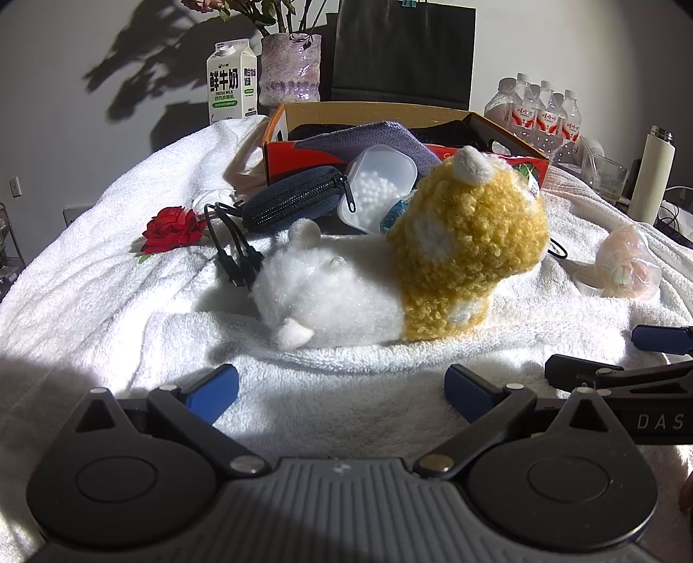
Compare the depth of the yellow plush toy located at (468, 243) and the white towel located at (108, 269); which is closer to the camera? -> The yellow plush toy.
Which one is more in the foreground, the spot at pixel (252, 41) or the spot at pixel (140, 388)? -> The spot at pixel (140, 388).
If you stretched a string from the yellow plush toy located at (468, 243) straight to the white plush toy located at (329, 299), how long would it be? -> 5.7 cm.
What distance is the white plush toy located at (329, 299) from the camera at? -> 12.9 cm.
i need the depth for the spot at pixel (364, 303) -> 13.3 cm.
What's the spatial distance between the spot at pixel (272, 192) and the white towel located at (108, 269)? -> 15.2 cm.
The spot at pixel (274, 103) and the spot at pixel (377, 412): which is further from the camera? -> The spot at pixel (274, 103).
